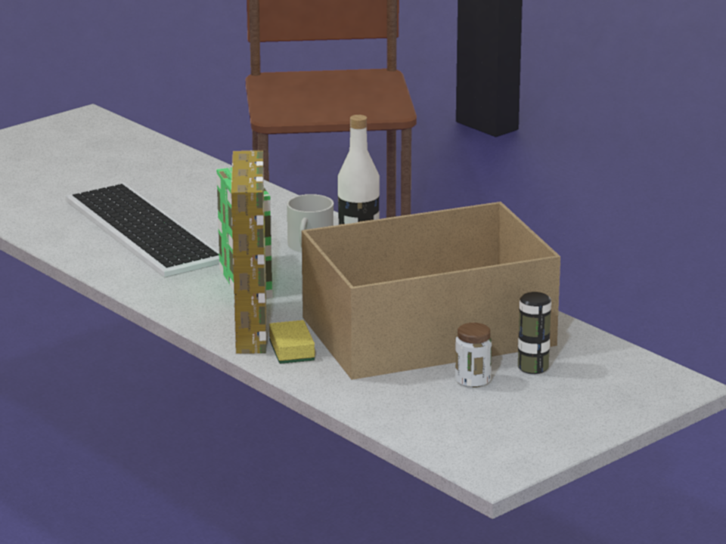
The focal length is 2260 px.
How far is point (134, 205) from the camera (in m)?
4.464
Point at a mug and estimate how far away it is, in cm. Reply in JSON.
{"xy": [307, 217], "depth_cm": 426.1}
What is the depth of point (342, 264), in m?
4.010
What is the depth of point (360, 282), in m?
4.038
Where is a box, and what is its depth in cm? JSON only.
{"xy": [249, 251], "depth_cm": 382.0}
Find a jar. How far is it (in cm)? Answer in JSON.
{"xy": [473, 355], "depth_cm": 375.1}
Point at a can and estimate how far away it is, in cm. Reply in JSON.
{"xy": [534, 332], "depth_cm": 379.0}
